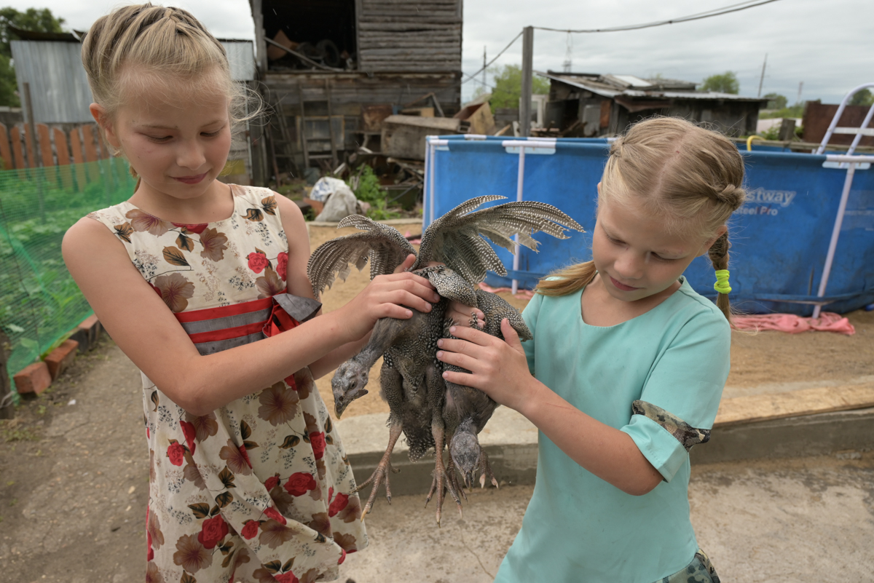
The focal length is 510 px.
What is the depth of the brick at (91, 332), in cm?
510.2
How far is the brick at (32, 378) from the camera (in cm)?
405.1
